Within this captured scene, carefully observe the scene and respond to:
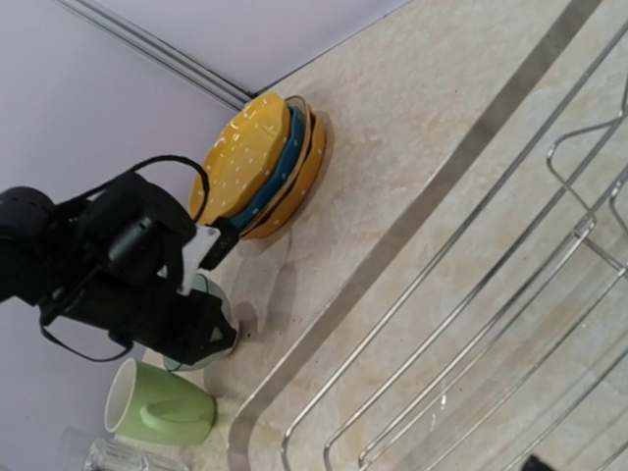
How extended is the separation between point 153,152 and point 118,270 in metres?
0.587

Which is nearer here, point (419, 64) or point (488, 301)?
point (488, 301)

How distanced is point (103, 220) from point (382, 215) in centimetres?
23.5

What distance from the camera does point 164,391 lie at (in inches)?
19.33

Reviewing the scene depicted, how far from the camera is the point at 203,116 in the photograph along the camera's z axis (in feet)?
3.149

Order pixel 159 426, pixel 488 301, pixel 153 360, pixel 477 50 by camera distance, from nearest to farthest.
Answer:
pixel 488 301
pixel 477 50
pixel 159 426
pixel 153 360

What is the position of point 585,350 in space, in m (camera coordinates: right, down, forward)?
(0.148, 0.061, 0.244)

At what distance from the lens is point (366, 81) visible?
58.3 centimetres

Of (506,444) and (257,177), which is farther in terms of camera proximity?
(257,177)

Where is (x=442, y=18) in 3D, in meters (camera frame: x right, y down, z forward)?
(0.143, -0.235, 0.505)

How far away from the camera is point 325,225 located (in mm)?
516

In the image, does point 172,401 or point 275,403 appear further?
point 172,401

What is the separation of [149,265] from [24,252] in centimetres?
9.1

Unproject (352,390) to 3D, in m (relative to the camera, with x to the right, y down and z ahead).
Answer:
(0.034, 0.119, 0.375)

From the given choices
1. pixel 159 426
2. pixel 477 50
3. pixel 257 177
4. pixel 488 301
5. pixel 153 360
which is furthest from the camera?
pixel 153 360

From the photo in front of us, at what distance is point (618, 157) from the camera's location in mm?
273

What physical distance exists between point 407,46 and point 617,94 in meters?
0.292

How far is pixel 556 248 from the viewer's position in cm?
27.9

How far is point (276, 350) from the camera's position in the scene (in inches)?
19.15

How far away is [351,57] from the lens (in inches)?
25.53

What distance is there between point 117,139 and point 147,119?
0.073 meters

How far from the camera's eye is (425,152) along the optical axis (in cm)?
43.3

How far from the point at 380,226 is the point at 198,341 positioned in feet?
0.623
